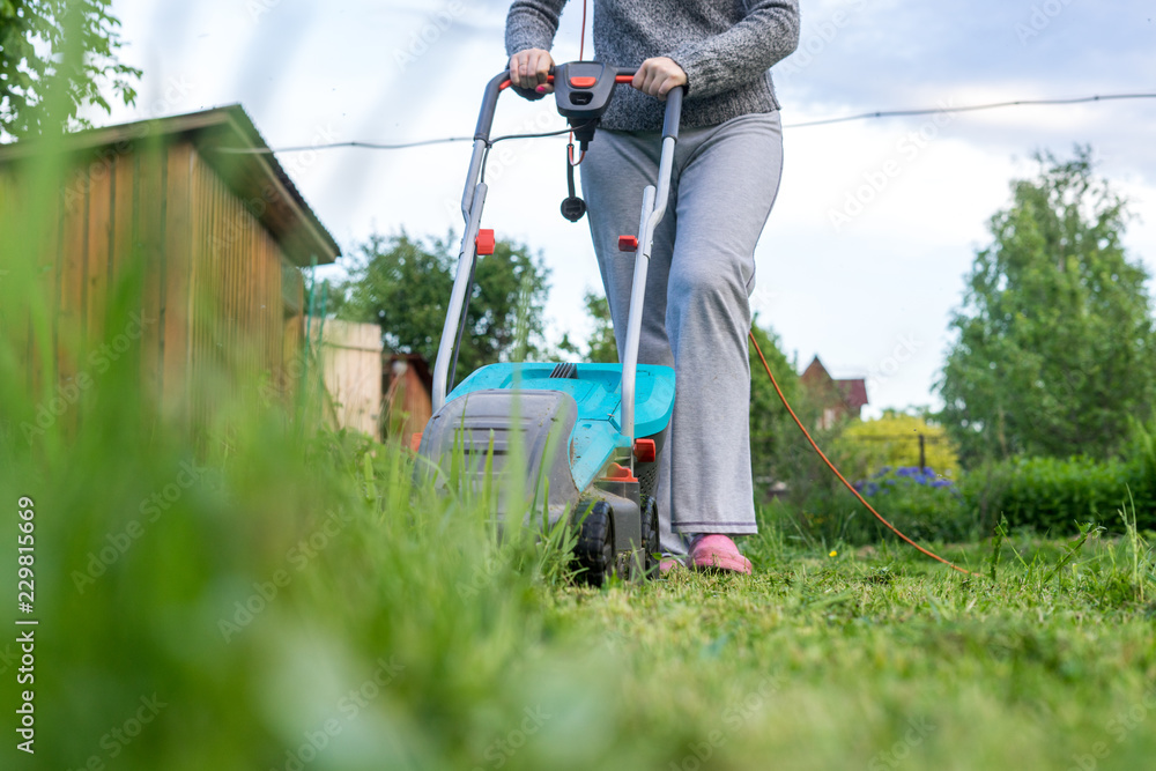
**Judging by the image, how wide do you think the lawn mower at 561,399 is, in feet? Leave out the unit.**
1.4

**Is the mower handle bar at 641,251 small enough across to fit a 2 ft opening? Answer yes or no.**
Yes.

